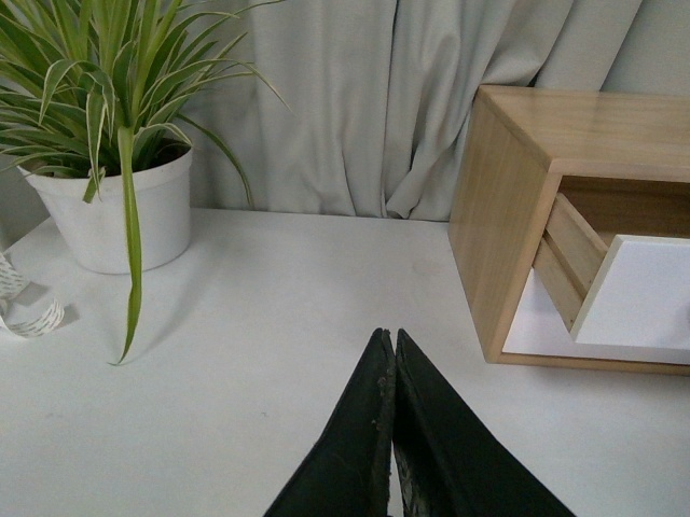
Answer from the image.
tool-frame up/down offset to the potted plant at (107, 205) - down: 10.4 centimeters
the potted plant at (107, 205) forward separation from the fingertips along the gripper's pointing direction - 35.0 centimeters
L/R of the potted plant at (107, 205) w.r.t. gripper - left
